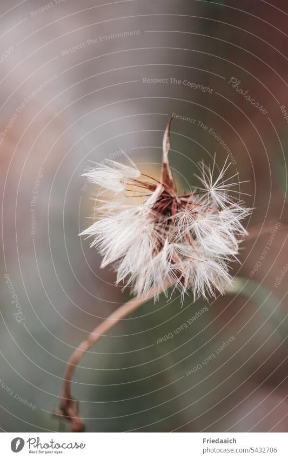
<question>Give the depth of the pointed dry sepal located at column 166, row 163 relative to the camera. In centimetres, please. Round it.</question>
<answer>Estimated at 7 cm.</answer>
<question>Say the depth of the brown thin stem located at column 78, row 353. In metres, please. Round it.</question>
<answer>It's about 0.08 m away.</answer>
